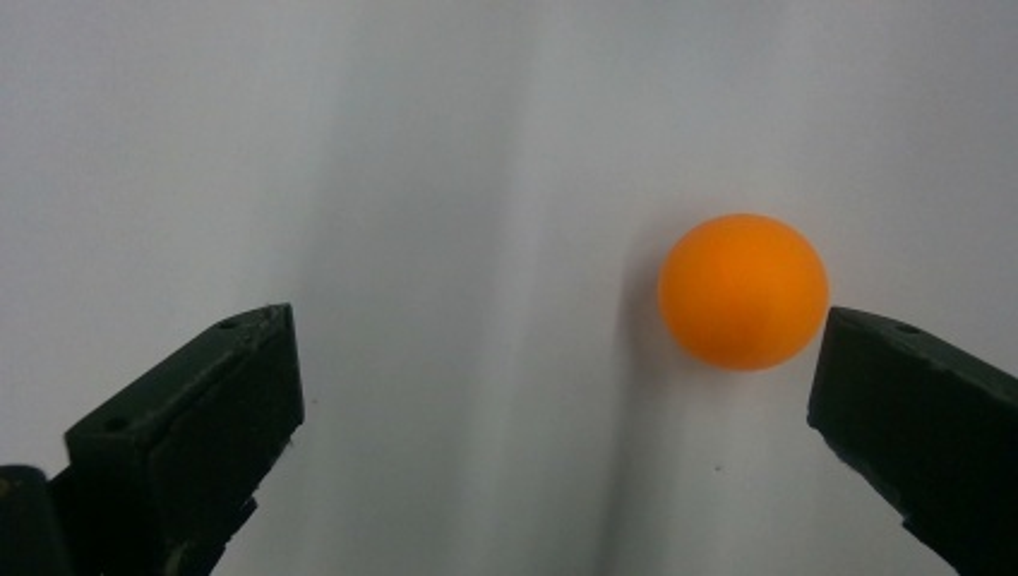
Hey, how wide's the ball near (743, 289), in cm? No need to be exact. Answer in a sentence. I'd put it at 4 cm.
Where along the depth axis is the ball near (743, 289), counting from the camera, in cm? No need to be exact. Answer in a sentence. That's 12 cm.
